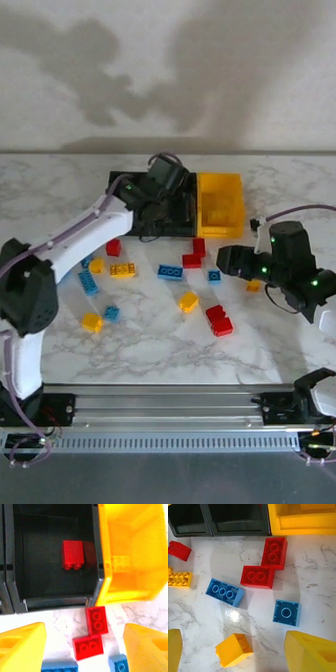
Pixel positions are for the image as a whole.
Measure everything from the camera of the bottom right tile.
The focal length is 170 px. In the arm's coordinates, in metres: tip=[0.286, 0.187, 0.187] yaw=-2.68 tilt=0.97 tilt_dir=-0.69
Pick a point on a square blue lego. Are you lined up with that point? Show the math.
Square blue lego: pixel (287, 612)
Going straight down, the gripper lands at: (298, 645)
Gap right in the image ~ -0.005 m
Gap up in the image ~ 0.041 m
Image right, in the arm's axes = (cos(yaw), sin(yaw)) = (cos(-2.68), sin(-2.68)) = (-0.895, -0.445)
Image up, in the arm's axes = (-sin(yaw), cos(yaw)) = (0.445, -0.895)
Move = gap right * image right + gap up * image up = -0.005 * (-0.895, -0.445) + 0.041 * (0.445, -0.895) = (0.023, -0.034) m
Target = tip + move = (0.286, 0.187) + (0.023, -0.034) = (0.309, 0.153) m
Distance to move = sqrt(0.023**2 + (-0.034)**2) = 0.041 m
Lined up (within 0.02 m)? 0.041 >= 0.02, so no
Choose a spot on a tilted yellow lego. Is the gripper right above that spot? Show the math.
Tilted yellow lego: pixel (234, 651)
Going straight down, the gripper lands at: (298, 645)
Gap right in the image ~ -0.080 m
Gap up in the image ~ -0.007 m
Image right, in the arm's axes = (cos(yaw), sin(yaw)) = (cos(-2.68), sin(-2.68)) = (-0.895, -0.445)
Image up, in the arm's axes = (-sin(yaw), cos(yaw)) = (0.445, -0.895)
Move = gap right * image right + gap up * image up = -0.080 * (-0.895, -0.445) + (-0.007) * (0.445, -0.895) = (0.068, 0.042) m
Target = tip + move = (0.286, 0.187) + (0.068, 0.042) = (0.354, 0.229) m
Distance to move = sqrt(0.068**2 + 0.042**2) = 0.080 m
Lined up (within 0.02 m)? 0.080 >= 0.02, so no
